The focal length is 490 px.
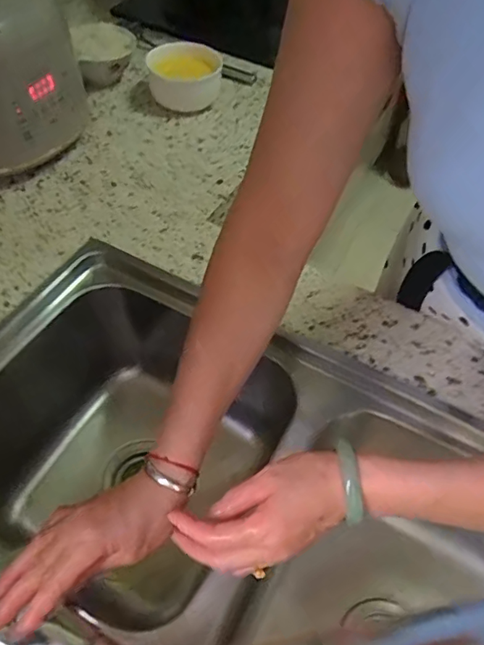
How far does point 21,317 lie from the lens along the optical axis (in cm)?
54.8

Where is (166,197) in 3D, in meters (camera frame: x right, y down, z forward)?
(-0.106, -0.176, 0.684)

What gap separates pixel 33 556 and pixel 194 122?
664 millimetres

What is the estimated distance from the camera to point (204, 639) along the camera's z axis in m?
0.39

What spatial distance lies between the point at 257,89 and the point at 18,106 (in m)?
0.44

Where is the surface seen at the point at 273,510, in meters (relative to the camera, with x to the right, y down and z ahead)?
(0.023, 0.136, 0.352)

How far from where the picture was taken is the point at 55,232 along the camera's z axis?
2.072 ft

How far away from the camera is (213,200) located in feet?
2.26

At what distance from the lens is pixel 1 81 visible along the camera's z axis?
55.4 cm

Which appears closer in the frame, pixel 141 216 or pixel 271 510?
pixel 271 510

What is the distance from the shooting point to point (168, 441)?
15.80 inches

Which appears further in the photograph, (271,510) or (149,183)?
(149,183)

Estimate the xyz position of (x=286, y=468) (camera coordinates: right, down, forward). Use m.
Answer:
(0.034, 0.112, 0.373)

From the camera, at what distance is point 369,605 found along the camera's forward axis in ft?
1.93

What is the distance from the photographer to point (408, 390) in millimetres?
523

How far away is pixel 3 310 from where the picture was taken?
1.816ft

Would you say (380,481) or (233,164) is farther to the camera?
(233,164)

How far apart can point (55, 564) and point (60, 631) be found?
0.207ft

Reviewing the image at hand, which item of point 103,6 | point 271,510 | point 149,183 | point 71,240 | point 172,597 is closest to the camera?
point 271,510

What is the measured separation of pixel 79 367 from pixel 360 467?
18.25 inches

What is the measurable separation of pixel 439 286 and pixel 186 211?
349mm

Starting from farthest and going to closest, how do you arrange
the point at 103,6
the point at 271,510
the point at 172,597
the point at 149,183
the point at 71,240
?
the point at 103,6, the point at 149,183, the point at 71,240, the point at 172,597, the point at 271,510

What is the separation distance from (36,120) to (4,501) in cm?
48.0
